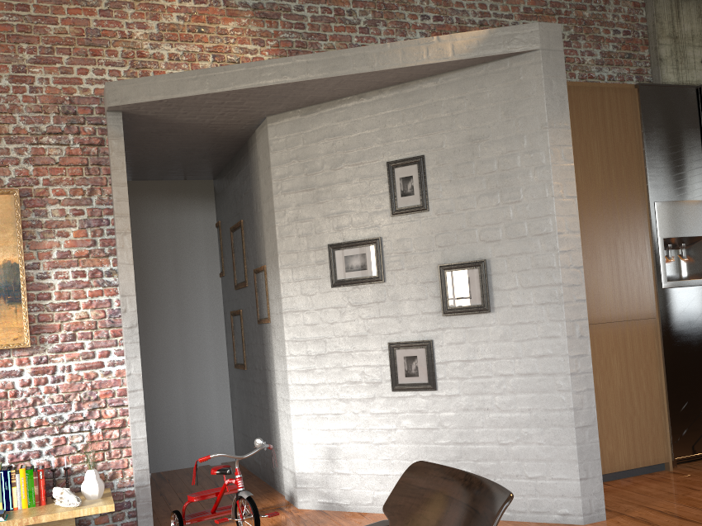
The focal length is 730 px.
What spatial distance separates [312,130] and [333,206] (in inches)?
23.1

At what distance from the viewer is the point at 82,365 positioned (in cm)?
501

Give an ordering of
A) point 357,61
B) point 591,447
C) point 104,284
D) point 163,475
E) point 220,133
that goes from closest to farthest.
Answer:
1. point 591,447
2. point 357,61
3. point 104,284
4. point 220,133
5. point 163,475

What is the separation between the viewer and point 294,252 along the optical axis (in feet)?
17.8

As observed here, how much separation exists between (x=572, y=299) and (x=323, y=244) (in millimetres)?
1791

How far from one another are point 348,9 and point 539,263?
276cm

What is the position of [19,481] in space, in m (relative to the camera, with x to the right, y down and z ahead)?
(-2.09, 1.38, 4.53)

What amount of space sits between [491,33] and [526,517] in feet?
10.1

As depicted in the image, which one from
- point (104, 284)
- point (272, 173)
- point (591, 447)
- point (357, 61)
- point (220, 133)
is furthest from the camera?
point (220, 133)

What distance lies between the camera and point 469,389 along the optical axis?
4784 mm

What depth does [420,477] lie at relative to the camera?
279cm

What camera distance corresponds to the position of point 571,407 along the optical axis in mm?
4481

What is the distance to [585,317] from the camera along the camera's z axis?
4574 millimetres

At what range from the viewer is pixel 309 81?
4877 mm

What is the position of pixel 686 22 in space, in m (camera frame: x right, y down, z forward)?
(3.21, -2.29, 7.18)

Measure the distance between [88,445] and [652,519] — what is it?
3711 mm

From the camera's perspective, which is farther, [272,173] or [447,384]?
[272,173]

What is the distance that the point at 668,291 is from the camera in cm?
574

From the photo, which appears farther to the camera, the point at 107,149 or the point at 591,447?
the point at 107,149

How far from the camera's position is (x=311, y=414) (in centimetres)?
533

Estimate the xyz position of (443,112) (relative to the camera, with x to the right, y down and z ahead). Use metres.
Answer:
(0.62, -0.99, 4.93)

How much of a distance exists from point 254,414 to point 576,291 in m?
3.27

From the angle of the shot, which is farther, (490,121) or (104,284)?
(104,284)
